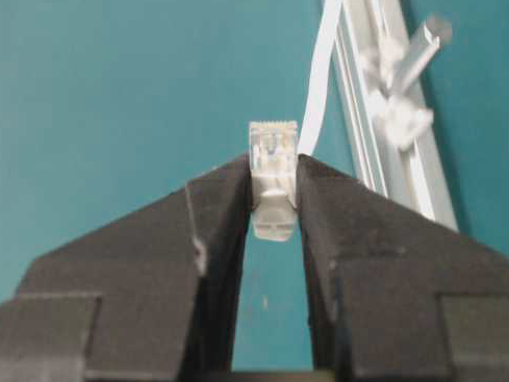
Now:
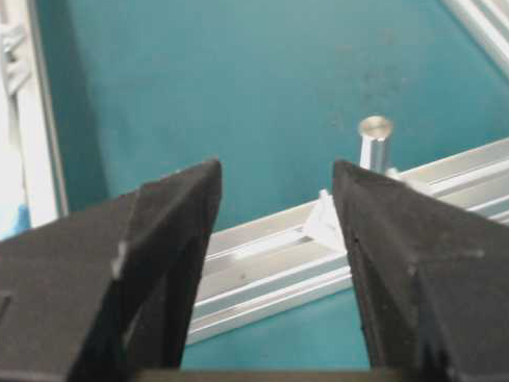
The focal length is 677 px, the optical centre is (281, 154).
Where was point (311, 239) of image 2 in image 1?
out of view
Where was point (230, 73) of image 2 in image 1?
[46, 227]
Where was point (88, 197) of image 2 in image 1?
out of view
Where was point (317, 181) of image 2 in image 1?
out of view
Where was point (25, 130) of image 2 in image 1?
out of view
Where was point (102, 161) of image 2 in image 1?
out of view
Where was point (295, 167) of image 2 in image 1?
out of view
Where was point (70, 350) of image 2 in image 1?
on the gripper
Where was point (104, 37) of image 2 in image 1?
out of view
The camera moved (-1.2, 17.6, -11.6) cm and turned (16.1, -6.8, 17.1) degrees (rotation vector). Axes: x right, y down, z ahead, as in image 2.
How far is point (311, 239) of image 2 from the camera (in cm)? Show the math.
Same point in image 1: out of view, so can't triangulate
Depth by eye ≈ 27.5 cm
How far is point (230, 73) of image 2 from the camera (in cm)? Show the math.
Same point in image 1: (46, 227)
Lens distortion: small
Without the rotation = (46, 227) rotated by (-16.1, 6.8, -17.1) degrees = (178, 482)
Shift in y = 482 − 73 = 409 px
Pixels from centre = 482 − 154 = 328 px
Depth = (focal length × move down − pixels from centre × move ahead) / shift = (677 × 17.6 − 328 × (-11.6)) / 409 = (11915.2 − (-3804.8)) / 409 = 15720 / 409 = 38.4 cm
